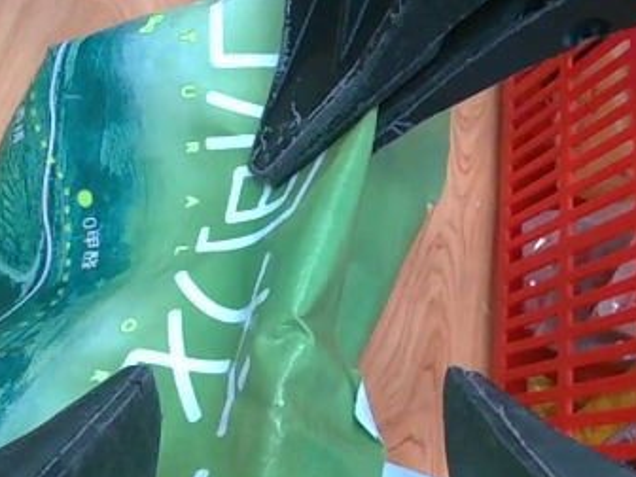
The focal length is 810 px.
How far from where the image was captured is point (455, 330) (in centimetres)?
44.0

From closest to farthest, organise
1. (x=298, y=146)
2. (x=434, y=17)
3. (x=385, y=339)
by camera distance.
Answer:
(x=434, y=17) → (x=298, y=146) → (x=385, y=339)

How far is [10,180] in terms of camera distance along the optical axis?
0.23 meters

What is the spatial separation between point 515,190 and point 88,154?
0.30 m

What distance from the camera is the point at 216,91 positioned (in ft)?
0.68

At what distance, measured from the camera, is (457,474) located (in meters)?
0.14

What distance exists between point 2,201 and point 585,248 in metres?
0.27

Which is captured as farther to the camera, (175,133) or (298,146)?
(175,133)

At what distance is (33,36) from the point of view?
0.36 meters

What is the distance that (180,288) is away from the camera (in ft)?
0.64

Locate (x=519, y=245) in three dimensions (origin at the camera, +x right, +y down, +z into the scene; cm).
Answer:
(10.9, 0.4, 44.3)

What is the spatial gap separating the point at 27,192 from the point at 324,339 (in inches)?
4.25

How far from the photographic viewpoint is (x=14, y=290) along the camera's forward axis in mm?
225

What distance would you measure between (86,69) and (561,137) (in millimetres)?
290

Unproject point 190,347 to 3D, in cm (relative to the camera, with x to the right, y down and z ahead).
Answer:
(-2.9, 2.5, 18.3)

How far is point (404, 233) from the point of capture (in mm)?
238

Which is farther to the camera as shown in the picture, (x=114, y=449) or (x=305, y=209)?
(x=305, y=209)

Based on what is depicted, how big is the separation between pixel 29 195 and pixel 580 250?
26.9 centimetres

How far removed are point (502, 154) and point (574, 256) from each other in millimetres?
104

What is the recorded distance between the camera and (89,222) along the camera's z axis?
0.22 meters

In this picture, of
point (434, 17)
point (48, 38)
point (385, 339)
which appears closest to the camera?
point (434, 17)

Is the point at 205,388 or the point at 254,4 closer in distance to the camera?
the point at 205,388

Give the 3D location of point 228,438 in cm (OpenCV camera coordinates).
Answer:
(-1.8, 4.0, 16.1)
